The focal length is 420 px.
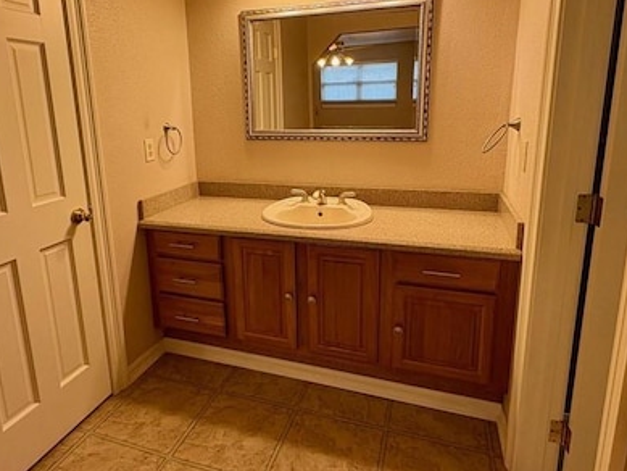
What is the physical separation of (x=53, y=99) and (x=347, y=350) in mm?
1614

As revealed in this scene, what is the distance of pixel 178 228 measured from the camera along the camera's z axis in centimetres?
199

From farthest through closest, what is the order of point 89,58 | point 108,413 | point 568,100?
1. point 108,413
2. point 89,58
3. point 568,100

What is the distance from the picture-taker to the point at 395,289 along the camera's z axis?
1810mm

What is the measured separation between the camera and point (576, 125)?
1.22 metres

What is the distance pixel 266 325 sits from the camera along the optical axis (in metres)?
2.06

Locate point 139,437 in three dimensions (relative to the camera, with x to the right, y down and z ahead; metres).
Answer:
(-0.74, 0.83, 1.82)

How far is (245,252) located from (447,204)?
1024mm

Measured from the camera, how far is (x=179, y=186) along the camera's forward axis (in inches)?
91.0

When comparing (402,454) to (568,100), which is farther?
(402,454)

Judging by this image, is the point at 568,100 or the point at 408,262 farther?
the point at 408,262

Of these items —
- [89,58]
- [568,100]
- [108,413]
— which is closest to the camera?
[568,100]

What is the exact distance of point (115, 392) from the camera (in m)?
2.06

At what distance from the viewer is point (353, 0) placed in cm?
194

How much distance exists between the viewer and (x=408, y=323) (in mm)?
1843

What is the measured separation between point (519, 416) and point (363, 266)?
0.75 m

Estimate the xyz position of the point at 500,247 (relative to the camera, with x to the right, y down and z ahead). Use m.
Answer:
(0.70, 0.03, 1.65)

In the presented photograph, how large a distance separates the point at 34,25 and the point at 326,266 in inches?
57.8

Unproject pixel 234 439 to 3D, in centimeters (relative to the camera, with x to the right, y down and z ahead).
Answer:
(-34, 83, 183)

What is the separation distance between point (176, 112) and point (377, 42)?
1123 millimetres

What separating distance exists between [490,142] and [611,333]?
95 cm

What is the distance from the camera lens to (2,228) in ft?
4.50

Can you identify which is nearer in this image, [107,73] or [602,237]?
[602,237]
